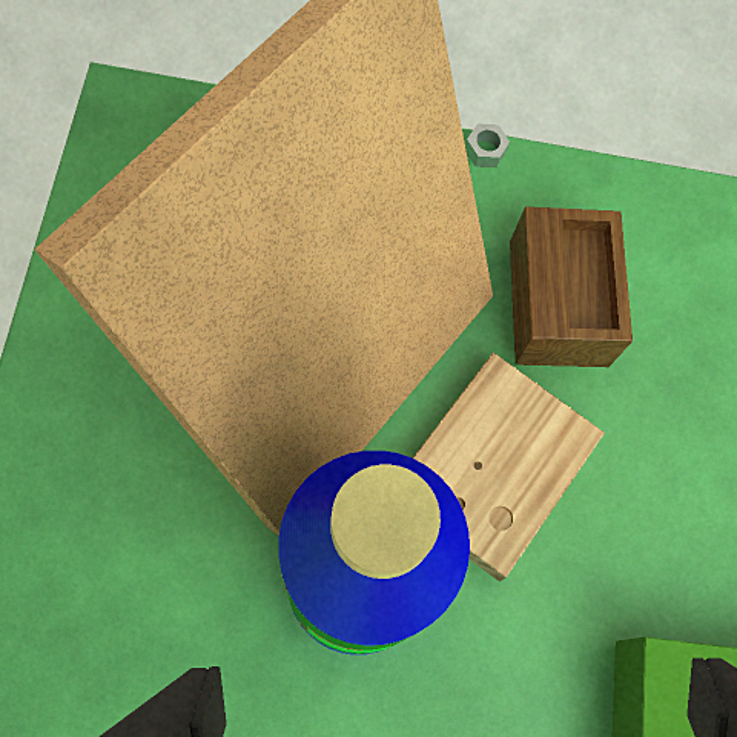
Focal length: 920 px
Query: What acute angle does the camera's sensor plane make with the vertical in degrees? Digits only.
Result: 71
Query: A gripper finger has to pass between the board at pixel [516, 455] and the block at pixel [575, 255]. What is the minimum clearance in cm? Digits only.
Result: 0.8
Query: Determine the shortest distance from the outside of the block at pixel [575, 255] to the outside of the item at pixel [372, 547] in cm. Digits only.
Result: 9.4
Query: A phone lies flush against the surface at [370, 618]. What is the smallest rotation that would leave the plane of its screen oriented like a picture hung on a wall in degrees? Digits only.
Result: 30
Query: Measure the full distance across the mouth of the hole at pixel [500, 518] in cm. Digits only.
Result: 1.1
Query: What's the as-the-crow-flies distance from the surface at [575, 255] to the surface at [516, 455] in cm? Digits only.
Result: 10.0
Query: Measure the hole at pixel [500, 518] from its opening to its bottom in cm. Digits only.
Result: 0.3
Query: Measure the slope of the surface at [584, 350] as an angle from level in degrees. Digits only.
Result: 90
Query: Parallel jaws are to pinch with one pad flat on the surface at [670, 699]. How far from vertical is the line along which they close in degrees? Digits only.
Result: 0
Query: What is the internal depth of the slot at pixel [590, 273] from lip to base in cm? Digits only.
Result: 1.0
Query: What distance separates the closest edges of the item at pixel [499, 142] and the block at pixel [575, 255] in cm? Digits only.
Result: 4.2
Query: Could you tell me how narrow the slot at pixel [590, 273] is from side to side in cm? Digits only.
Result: 2.3
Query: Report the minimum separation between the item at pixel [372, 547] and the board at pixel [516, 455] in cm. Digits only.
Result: 0.5
